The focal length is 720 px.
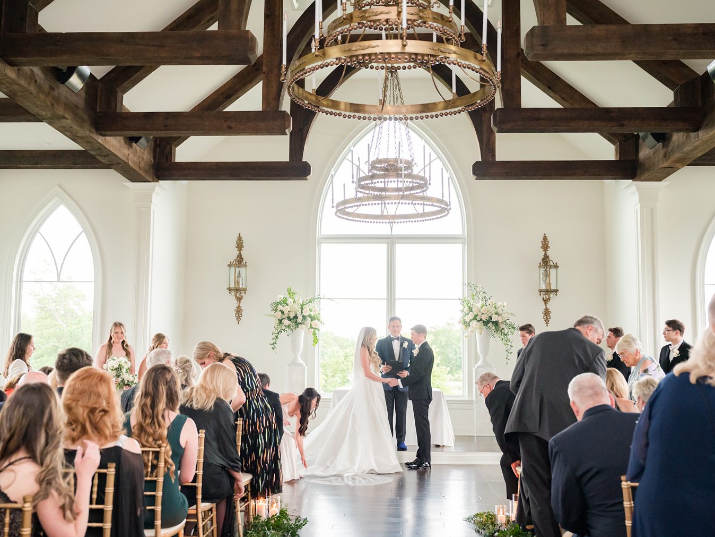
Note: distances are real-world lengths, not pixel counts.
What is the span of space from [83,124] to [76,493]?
16.1 feet

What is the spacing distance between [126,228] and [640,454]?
8115mm

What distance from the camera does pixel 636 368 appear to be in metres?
6.43

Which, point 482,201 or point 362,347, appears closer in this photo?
point 362,347

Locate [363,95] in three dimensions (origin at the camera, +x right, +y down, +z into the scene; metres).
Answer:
(0.10, -2.65, 11.06)

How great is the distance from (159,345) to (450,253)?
5.25 meters

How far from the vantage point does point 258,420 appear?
16.2 feet

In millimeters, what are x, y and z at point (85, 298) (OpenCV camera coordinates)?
(-3685, 410, 9842)

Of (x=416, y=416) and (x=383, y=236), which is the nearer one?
(x=416, y=416)

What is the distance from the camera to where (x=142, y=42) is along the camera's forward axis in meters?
5.12

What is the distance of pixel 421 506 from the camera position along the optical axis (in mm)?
6052

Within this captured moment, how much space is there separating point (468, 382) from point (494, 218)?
2.45m

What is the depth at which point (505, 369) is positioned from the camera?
410 inches

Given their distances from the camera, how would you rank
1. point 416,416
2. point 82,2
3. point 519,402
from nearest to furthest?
point 519,402, point 82,2, point 416,416

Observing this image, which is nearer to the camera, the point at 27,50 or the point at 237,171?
the point at 27,50

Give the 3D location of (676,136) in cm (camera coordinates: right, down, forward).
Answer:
(329, -136, 735)

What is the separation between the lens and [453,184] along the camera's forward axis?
35.7 ft

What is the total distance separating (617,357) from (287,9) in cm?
547

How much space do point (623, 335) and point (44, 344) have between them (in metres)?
7.42

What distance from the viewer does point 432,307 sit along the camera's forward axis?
35.8 feet

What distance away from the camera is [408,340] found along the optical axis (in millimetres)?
8746

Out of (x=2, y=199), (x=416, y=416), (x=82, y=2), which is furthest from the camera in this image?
(x=2, y=199)

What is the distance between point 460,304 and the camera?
1085cm
